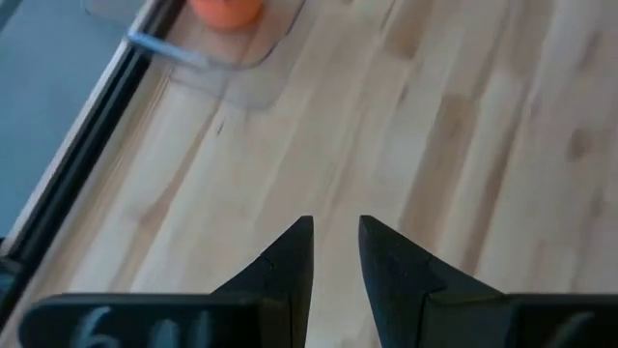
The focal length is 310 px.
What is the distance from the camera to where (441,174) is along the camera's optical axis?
329mm

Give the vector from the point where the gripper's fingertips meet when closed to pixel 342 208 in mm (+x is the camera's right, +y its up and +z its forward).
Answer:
(22, -13, 214)

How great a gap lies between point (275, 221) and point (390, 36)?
0.815 ft

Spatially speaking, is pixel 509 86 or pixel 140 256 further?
pixel 509 86

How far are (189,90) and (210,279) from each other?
20.7cm

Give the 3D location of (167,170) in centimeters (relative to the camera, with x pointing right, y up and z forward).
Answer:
(-15.4, 0.7, 33.3)

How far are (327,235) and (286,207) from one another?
0.05m

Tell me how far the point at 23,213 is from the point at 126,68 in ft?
0.60

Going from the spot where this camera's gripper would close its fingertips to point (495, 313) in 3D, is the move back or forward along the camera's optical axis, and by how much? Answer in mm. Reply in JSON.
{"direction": "back", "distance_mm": 69}

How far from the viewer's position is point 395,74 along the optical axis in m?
0.35

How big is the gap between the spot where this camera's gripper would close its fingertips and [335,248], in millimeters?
213

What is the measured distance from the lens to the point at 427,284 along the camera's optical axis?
62 millimetres

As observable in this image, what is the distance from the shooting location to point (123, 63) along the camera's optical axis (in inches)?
13.26

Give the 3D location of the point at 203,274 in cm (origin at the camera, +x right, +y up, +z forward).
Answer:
(-10.8, -9.7, 31.2)

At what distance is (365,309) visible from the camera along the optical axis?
0.997 ft

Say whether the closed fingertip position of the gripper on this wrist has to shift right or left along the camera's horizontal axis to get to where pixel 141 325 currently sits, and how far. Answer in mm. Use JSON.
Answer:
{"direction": "left", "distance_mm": 30}

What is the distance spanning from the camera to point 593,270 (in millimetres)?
308

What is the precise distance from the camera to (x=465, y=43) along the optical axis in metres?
0.36

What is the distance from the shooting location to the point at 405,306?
0.224 feet

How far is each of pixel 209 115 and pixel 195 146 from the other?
1.47 inches

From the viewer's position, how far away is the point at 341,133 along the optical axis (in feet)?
1.11

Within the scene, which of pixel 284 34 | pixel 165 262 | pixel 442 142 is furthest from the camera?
pixel 284 34

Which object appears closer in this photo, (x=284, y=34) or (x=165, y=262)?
(x=165, y=262)

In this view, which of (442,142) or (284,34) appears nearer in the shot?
(442,142)

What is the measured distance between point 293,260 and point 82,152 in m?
0.34

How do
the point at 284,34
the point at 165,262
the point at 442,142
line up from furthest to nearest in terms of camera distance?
the point at 284,34 > the point at 442,142 > the point at 165,262

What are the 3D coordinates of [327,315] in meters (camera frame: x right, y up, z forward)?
(0.016, -0.135, 0.303)
